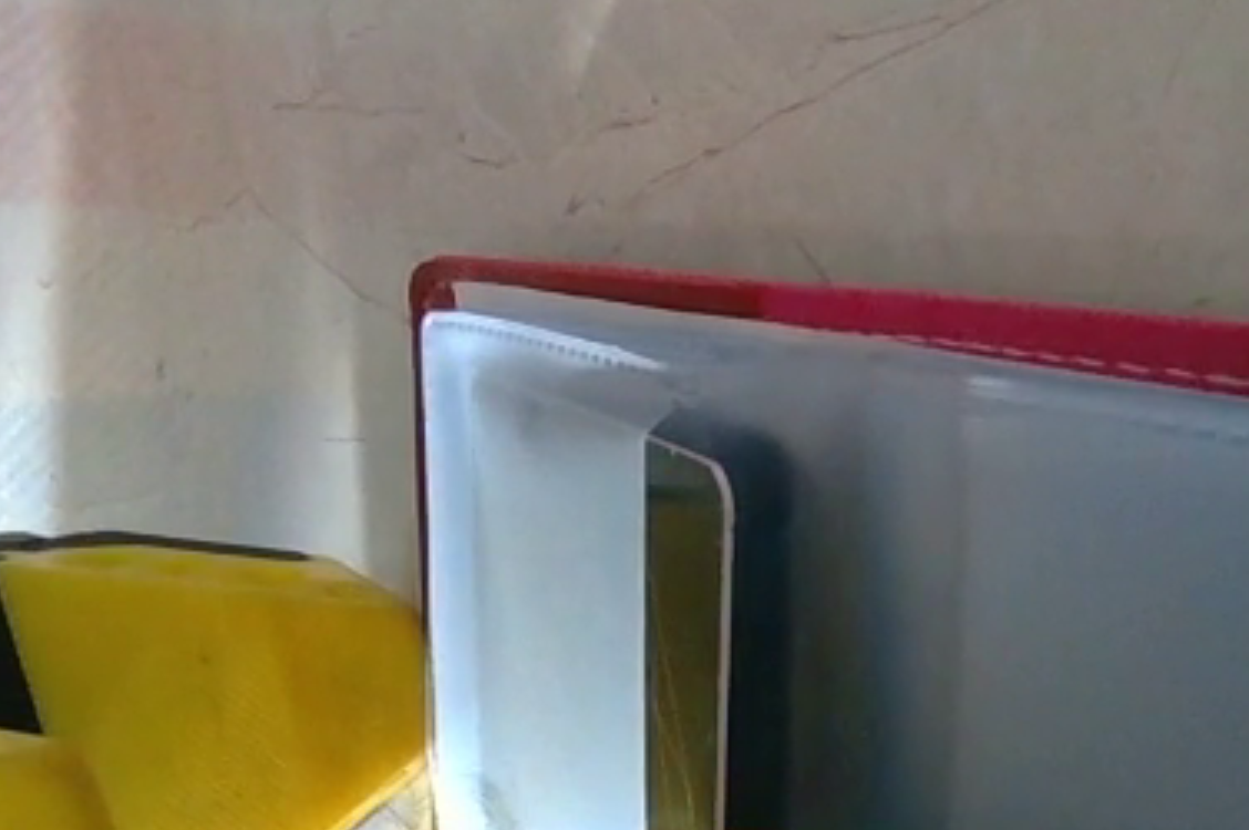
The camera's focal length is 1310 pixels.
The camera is 8 centimeters above the tabletop.
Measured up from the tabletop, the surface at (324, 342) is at 0 centimeters.
